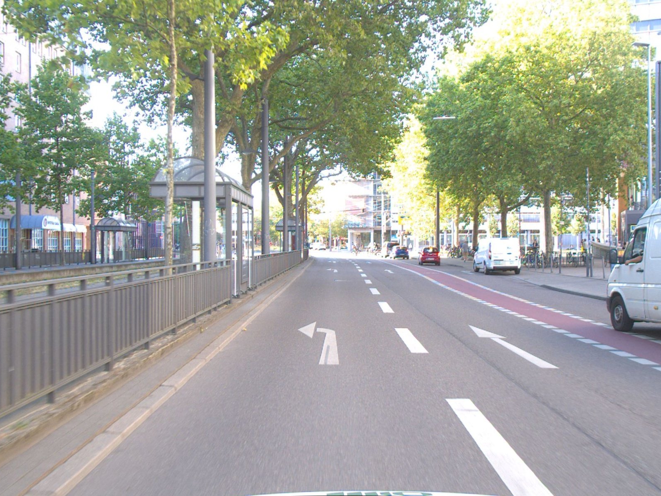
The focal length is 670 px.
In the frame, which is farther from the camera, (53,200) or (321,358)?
(53,200)

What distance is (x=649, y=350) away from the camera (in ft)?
34.6

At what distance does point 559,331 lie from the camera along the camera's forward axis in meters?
12.9

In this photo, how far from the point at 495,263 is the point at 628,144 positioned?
11.5m

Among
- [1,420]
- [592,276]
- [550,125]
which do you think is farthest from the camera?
[550,125]

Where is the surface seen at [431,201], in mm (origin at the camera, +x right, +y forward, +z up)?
(12020, 79411, 5322)

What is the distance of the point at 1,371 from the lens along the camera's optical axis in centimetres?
451

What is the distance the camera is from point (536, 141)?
48.4 meters

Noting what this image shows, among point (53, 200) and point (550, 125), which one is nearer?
point (53, 200)

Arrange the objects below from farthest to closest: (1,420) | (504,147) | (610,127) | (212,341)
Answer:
(504,147)
(610,127)
(212,341)
(1,420)

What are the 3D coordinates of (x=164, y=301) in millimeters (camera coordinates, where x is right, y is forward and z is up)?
(-2226, 9010, -678)

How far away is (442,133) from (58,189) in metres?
26.4

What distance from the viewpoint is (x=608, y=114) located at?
4246 centimetres

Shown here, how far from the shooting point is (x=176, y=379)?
7520mm

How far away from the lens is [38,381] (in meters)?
5.19

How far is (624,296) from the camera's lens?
13.0 m

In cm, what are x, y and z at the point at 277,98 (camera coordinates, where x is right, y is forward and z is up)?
(-262, 3298, 701)

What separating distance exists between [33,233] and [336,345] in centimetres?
6348

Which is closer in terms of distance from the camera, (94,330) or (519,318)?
(94,330)

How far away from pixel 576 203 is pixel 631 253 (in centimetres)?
4433

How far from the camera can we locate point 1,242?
6016 cm

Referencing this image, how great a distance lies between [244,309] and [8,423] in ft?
35.2

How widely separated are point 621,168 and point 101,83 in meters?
39.3
